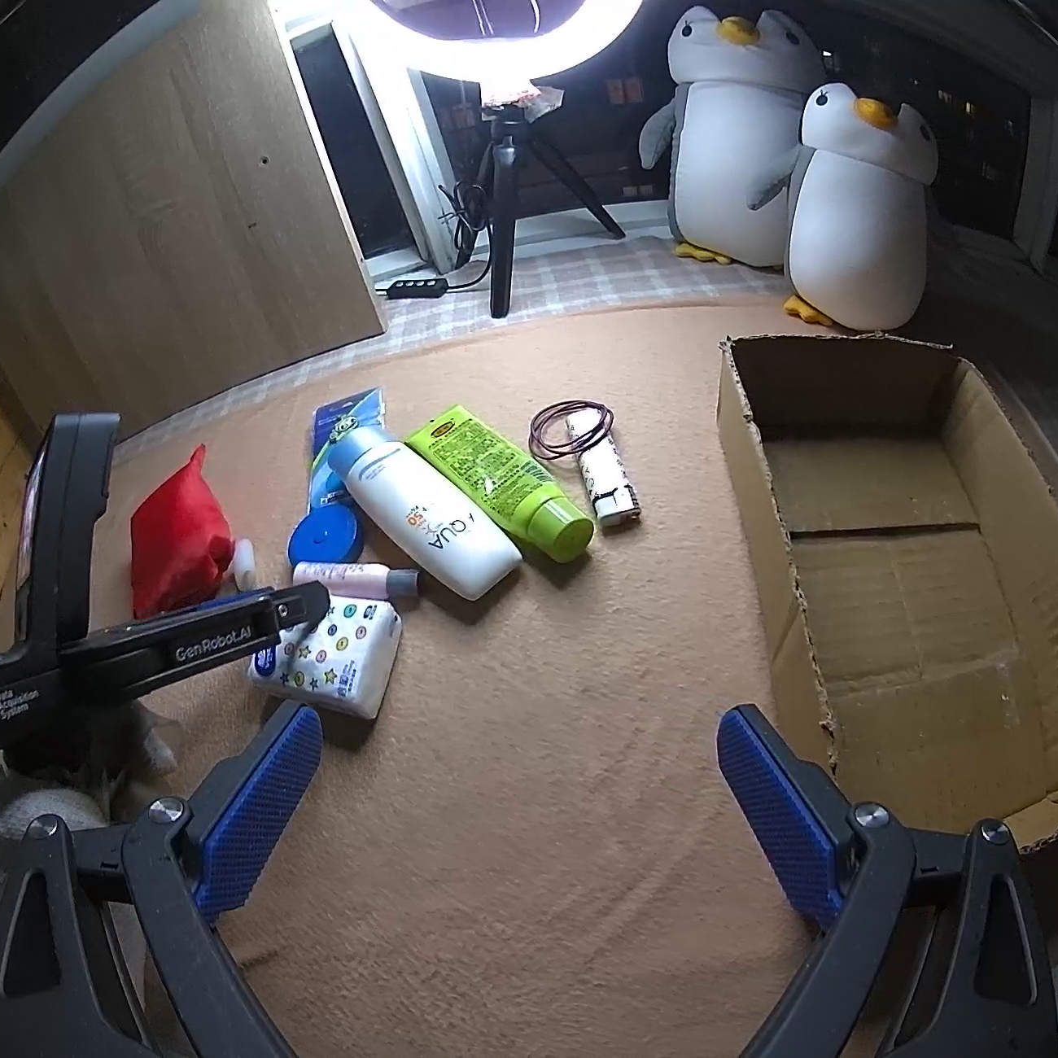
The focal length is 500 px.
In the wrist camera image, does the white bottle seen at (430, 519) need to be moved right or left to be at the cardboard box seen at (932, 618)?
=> Right.
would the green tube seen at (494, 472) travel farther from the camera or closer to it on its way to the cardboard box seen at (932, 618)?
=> Closer.
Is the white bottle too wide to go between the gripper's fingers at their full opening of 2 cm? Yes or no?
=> Yes.
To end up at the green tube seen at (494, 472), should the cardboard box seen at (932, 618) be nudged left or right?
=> Left.
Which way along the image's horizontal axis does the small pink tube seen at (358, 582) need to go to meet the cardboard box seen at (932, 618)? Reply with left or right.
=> Right.
